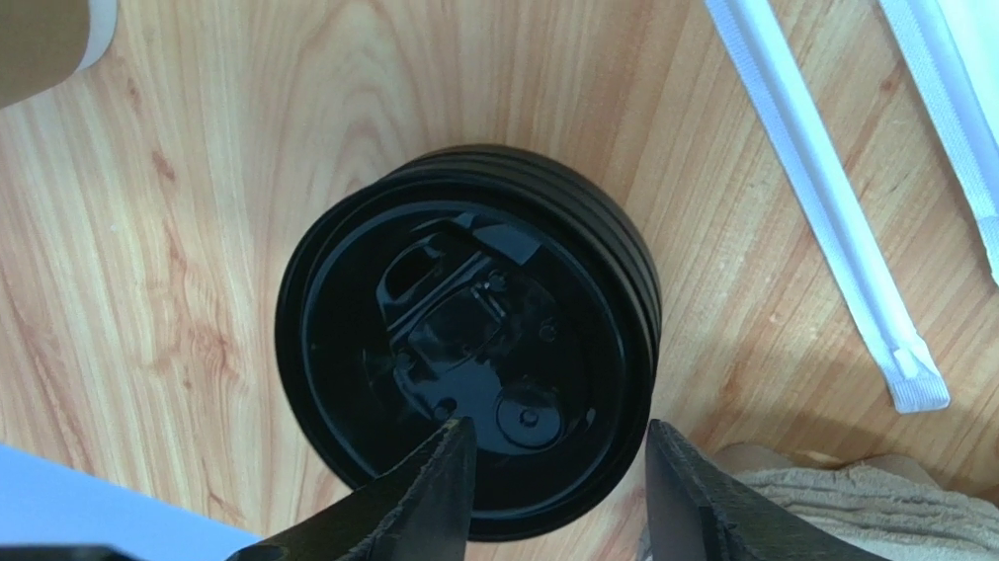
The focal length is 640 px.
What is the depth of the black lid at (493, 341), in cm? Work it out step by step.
Actual span ≈ 8.4 cm
Opposite edges: (294, 254), (648, 409)
Span in pixels = √((648 - 294)² + (409 - 254)²) = 386 px
Distance from the camera = focal length × actual span / span in pixels = 640 × 8.4 / 386 = 13.9 cm
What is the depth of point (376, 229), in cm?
13.5
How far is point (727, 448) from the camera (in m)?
0.209
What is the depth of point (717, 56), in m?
0.149
